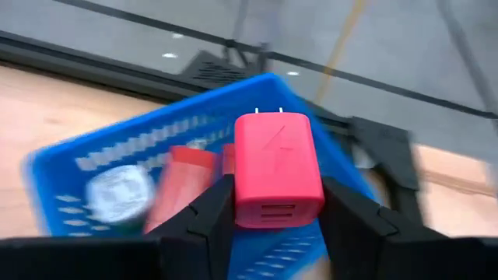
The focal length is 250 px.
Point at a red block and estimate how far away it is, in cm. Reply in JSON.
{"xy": [279, 167], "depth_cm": 8.8}
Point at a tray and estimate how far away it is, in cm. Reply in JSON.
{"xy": [117, 160], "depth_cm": 14.0}
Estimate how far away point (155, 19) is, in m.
1.416
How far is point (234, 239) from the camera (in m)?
0.171
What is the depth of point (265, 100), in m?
0.181
